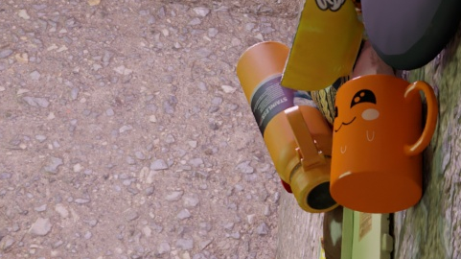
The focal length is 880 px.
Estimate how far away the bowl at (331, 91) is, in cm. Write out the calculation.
Edge pixels: (352, 58), (328, 123)
Real size parallel to the image plane ≈ 7.9 cm
Apparent size = √((352 − 328)² + (123 − 58)²) = 69 px
Distance from the camera = focal length × real size / apparent size = 880 × 7.9 / 69 = 100.8 cm
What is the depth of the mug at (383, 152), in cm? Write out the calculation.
Edge pixels: (383, 74), (383, 213)
Real size parallel to the image plane ≈ 11.9 cm
Apparent size = 213 − 74 = 139 px
Distance from the camera = focal length × real size / apparent size = 880 × 11.9 / 139 = 75.3 cm
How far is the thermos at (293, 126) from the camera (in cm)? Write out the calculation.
Edge pixels: (259, 42), (329, 210)
Real size parallel to the image plane ≈ 21.1 cm
Apparent size = √((329 − 259)² + (210 − 42)²) = 182 px
Distance from the camera = focal length × real size / apparent size = 880 × 21.1 / 182 = 102.0 cm
